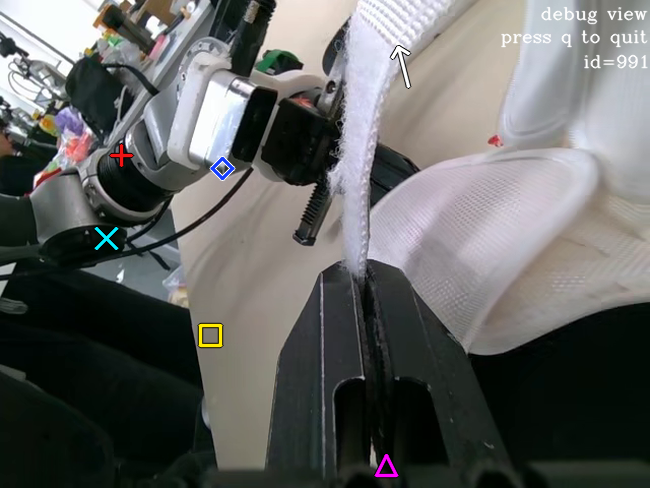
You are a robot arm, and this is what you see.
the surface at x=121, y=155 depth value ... 29.3cm
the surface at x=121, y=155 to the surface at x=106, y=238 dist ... 8.1cm
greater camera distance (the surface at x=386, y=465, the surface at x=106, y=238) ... The surface at x=106, y=238
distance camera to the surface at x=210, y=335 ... 31.4cm
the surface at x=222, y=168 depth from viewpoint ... 19.6cm
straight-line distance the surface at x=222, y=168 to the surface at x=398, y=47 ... 14.2cm
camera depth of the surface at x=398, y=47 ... 7.0cm
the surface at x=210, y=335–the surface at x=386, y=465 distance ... 27.3cm
